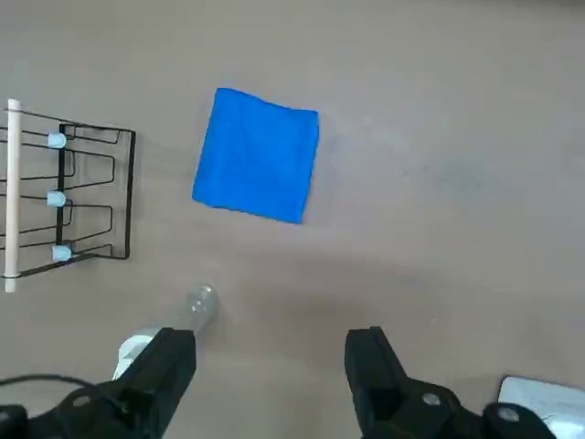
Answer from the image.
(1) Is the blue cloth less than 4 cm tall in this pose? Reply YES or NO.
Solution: YES
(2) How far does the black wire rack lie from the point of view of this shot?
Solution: The depth of the black wire rack is 60.5 cm.
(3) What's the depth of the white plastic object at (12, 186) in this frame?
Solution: From the viewpoint of this photo, the white plastic object at (12, 186) is 44.3 cm away.
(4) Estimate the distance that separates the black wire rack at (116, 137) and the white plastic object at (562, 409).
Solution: The Euclidean distance from the black wire rack at (116, 137) to the white plastic object at (562, 409) measures 81.9 cm.
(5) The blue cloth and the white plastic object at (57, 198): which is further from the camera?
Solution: Out of the blue cloth and the white plastic object at (57, 198), the one further from the camera is the blue cloth.
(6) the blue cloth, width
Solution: From the image, the width of the blue cloth is estimated at 17.8 cm.
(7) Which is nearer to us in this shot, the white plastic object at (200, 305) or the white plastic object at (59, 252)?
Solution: Weighing the white plastic object at (200, 305) against the white plastic object at (59, 252) for camera distance, the nearer is the white plastic object at (59, 252).
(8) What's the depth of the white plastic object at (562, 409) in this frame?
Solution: The picture puts the white plastic object at (562, 409) at a depth of 51.2 cm.
